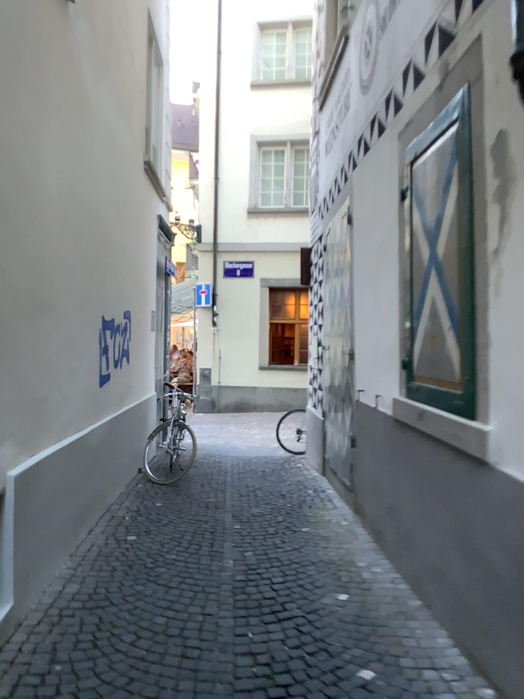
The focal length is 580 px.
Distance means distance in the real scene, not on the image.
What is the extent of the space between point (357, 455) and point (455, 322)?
2292mm

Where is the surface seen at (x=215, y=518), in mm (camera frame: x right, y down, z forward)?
(-365, 1425, 4660)

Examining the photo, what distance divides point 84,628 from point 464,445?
199 centimetres

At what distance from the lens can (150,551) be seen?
12.7 feet

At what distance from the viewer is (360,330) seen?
4688mm

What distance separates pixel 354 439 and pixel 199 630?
241 centimetres

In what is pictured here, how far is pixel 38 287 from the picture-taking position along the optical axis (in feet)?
10.1

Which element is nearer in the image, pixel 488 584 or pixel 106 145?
pixel 488 584

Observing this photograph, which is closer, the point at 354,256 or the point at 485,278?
the point at 485,278

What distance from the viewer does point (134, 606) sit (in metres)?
3.04

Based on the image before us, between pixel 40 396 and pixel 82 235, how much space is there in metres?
1.35

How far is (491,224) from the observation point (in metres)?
2.37

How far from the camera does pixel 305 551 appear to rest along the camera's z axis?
13.0ft

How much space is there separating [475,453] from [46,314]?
2.34 metres

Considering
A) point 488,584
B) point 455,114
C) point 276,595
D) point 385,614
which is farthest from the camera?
point 276,595

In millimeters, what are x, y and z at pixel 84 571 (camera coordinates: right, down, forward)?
(-1050, 1362, 3443)

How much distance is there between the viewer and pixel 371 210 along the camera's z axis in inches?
168

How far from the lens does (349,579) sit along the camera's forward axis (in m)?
3.48

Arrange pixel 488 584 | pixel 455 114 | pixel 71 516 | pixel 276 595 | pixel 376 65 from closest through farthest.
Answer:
1. pixel 488 584
2. pixel 455 114
3. pixel 276 595
4. pixel 71 516
5. pixel 376 65

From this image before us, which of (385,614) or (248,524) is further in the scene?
(248,524)

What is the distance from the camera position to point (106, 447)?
478cm

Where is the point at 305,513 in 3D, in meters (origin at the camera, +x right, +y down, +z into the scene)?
(0.38, 1.44, 4.87)

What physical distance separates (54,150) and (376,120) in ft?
7.13
